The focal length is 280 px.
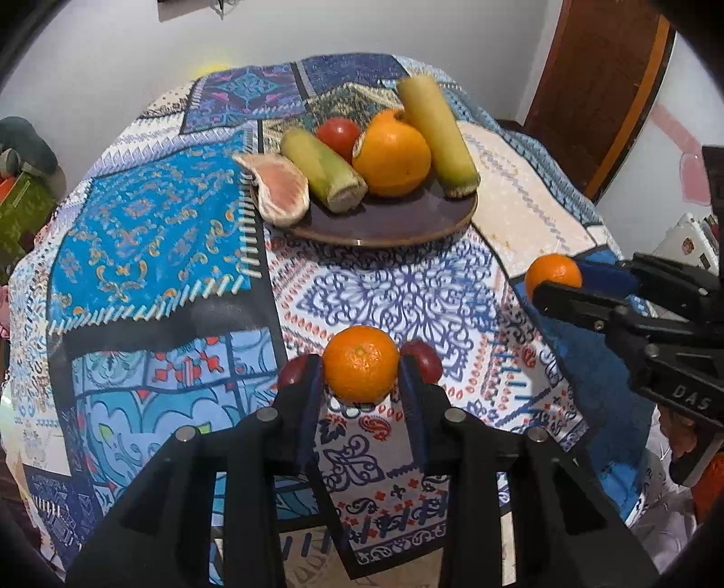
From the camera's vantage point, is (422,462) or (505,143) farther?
(505,143)

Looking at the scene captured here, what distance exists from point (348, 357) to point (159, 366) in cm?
12.6

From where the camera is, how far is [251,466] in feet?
0.181

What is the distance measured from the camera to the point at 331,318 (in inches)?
6.50

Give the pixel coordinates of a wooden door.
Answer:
(597, 91)

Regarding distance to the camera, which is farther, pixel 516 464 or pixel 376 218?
pixel 376 218

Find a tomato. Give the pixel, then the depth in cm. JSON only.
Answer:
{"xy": [338, 134], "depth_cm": 22.8}

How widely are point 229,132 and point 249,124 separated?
0.096ft

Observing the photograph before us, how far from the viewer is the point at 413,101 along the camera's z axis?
0.187 meters

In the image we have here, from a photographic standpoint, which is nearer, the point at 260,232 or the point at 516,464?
the point at 516,464

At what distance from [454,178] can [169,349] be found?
0.243 meters

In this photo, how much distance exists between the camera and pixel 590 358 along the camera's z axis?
0.508 feet

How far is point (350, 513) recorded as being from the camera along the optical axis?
103mm

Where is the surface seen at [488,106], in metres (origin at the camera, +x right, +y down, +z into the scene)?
(0.895, -1.322, 1.509)

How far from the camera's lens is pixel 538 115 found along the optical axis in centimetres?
143.8

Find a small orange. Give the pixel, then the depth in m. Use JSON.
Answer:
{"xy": [361, 363], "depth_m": 0.114}

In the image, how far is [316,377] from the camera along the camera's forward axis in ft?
0.341

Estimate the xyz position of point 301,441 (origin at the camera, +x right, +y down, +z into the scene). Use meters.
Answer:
(-0.018, 0.043, 0.071)

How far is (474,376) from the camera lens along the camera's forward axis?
0.148 m

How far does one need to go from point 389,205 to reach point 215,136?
0.901 ft
